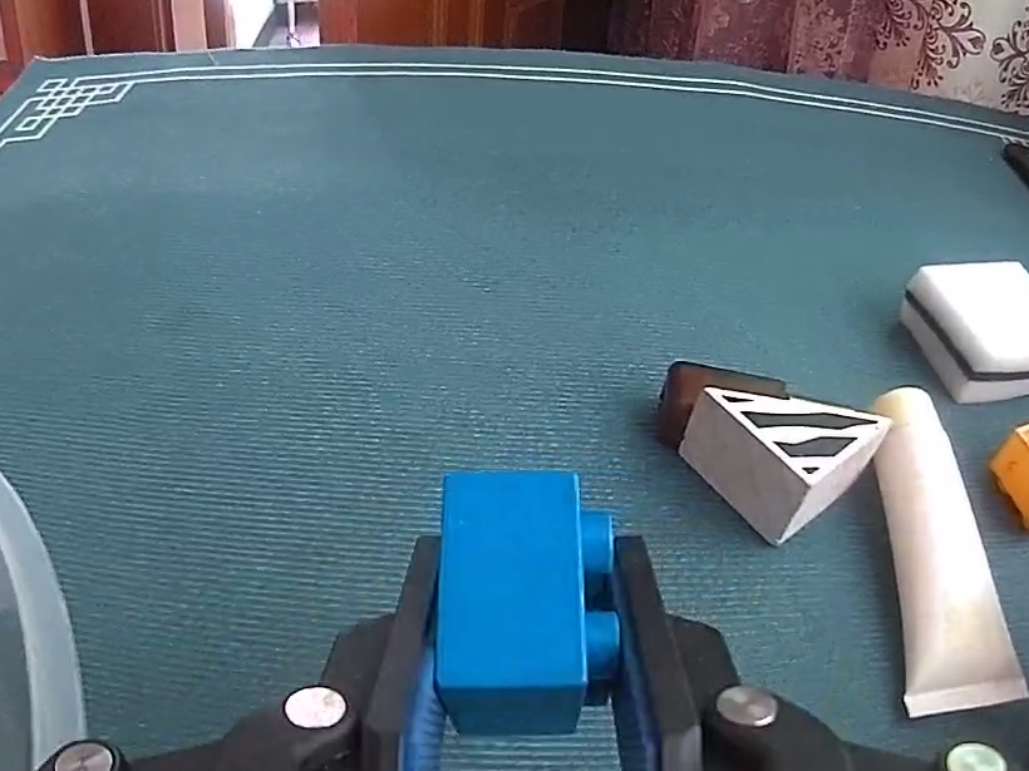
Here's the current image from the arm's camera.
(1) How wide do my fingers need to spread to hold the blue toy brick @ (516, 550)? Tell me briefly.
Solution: Somewhere near 0.7in.
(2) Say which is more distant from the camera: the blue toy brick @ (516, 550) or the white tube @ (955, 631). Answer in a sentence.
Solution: The white tube is further.
